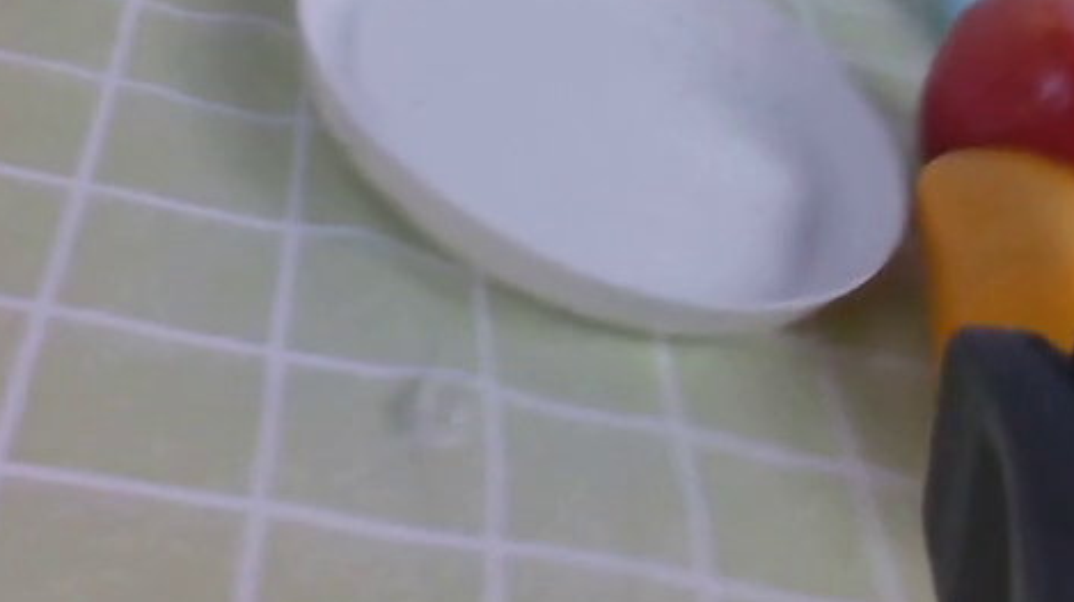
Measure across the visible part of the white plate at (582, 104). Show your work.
Physical span ≈ 17.6 cm
Edges: (297, 3), (900, 235)
Span in pixels = √((900 − 297)² + (235 − 3)²) = 646 px
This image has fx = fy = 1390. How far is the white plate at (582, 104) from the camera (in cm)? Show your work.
Depth = focal length × physical span ÷ span in pixels = 1390 × 17.6 ÷ 646 = 37.9 cm
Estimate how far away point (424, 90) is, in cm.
38.4
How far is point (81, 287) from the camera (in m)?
0.286
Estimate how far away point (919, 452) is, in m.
0.346
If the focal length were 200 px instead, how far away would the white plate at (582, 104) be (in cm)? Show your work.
Depth = focal length × physical span ÷ span in pixels = 200 × 17.6 ÷ 646 = 5.4 cm
